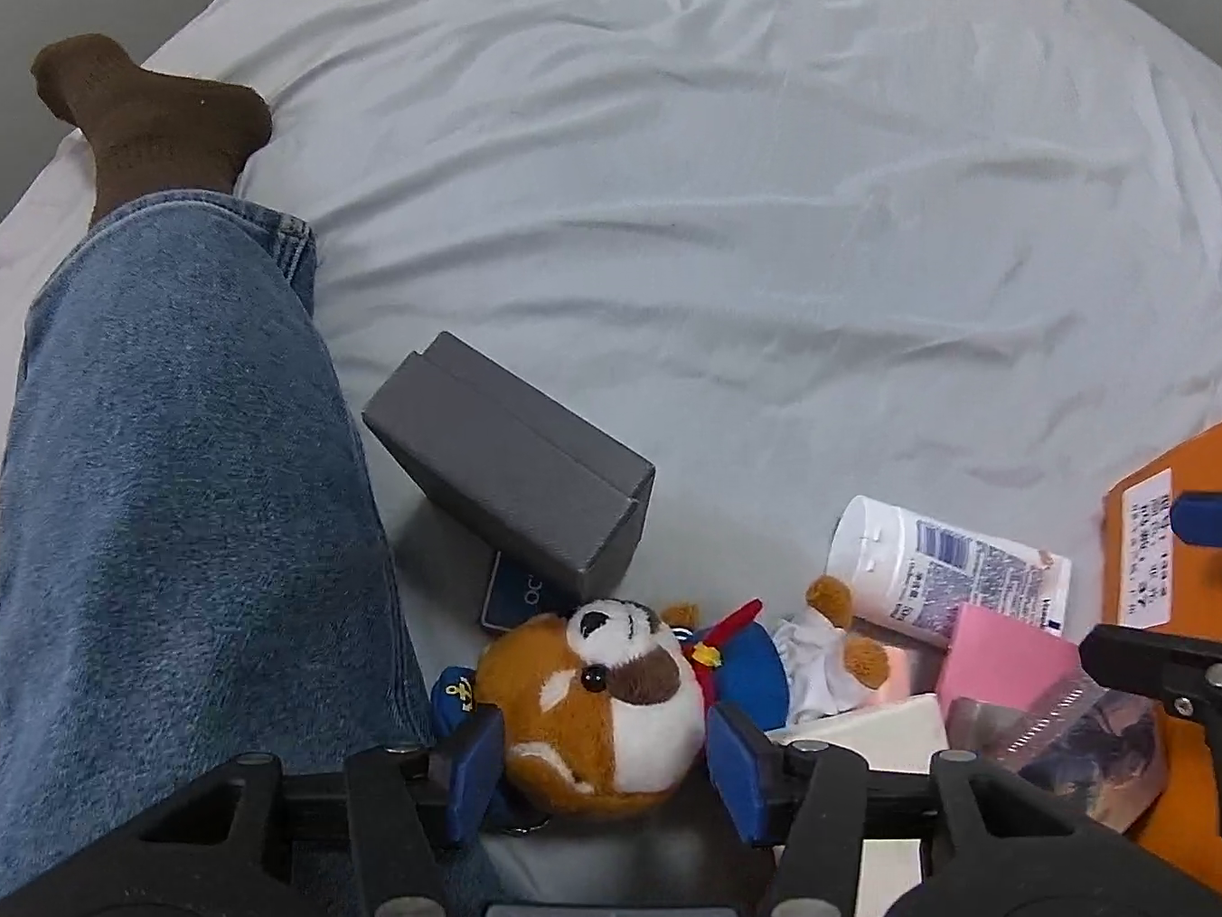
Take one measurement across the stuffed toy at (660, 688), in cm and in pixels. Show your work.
Physical size ≈ 5.1 cm
Edges: (616, 599), (695, 759)
Size in pixels = √((695 − 616)² + (759 − 599)²) = 178 px
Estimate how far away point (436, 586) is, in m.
0.24
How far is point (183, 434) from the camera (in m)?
0.15
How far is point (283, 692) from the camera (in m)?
0.14
